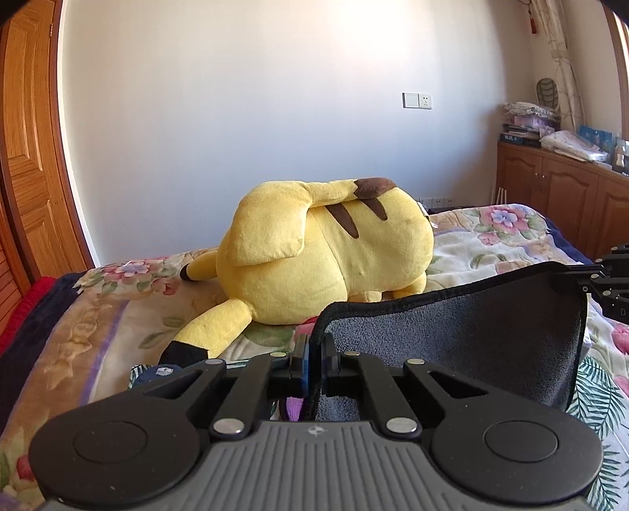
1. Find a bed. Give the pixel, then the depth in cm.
(79, 315), 43.0 centimeters
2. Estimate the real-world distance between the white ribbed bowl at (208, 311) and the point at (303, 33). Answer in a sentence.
I don't see the white ribbed bowl anywhere in the frame.
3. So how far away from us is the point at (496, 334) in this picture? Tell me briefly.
18.2 centimeters.
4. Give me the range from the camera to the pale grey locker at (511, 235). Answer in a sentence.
I can't spot any pale grey locker.
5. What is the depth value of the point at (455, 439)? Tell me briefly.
5.2 centimeters.
